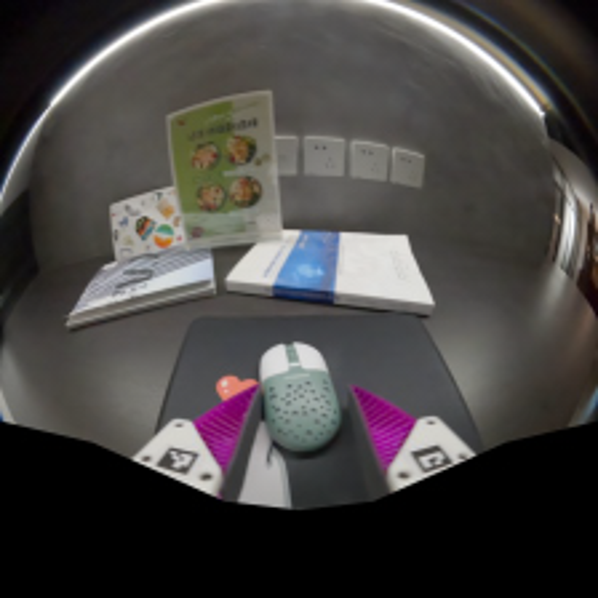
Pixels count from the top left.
- Please estimate how far the surface at (292, 177) lies from the surface at (425, 351). In cm, please. A rough figure will do.
= 42
- Give me the range from the camera to the surface at (193, 249). In cm, please. A rough figure will do.
= 45
- Seen from the camera, which is farther off, the surface at (292, 177) or the surface at (252, 372)?
= surface at (292, 177)
- Camera distance of the surface at (375, 367) (cm)? A rough figure will do.
= 23
